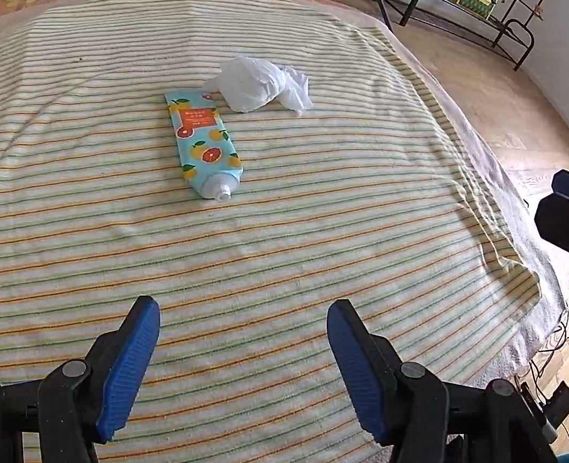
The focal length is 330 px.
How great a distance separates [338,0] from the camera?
1.371m

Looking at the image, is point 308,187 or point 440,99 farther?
point 440,99

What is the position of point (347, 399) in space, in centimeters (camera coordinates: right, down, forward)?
(3.9, 9.6, 17.0)

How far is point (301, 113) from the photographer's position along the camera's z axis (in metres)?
0.263

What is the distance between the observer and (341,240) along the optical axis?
0.217m

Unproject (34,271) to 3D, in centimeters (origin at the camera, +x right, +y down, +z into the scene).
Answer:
(-13.5, 2.4, 14.2)

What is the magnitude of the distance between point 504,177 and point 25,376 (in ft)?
1.665

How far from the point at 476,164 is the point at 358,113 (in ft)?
0.594

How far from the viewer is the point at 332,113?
0.923 feet

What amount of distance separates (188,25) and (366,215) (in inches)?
10.18

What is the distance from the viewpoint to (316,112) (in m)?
0.272

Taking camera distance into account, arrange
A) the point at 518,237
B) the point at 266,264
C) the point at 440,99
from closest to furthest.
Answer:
the point at 266,264, the point at 518,237, the point at 440,99

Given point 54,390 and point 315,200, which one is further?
point 315,200

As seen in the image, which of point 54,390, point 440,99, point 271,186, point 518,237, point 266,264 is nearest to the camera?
point 54,390

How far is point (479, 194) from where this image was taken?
307 mm

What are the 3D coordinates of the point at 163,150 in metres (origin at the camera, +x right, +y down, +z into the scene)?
(-0.081, -0.054, 0.207)

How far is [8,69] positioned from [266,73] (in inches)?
9.26

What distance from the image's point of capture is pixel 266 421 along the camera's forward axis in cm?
15.1

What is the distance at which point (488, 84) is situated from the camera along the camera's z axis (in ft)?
4.855

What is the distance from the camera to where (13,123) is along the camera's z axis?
6.82 inches

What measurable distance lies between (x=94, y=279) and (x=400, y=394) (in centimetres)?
15.4

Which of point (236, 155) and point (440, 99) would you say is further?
point (440, 99)

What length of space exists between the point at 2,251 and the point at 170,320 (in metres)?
0.109
